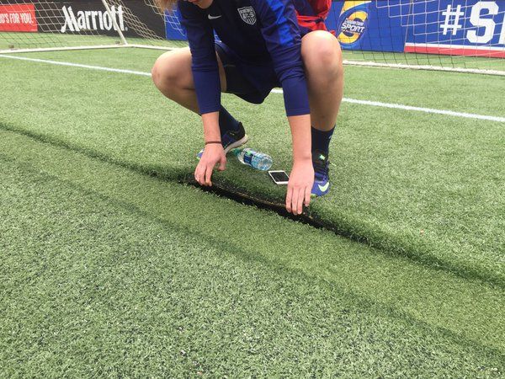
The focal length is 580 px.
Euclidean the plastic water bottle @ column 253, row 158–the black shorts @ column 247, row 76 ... 0.32 m
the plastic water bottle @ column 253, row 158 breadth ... 0.06 m
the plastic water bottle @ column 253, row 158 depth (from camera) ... 2.29 m
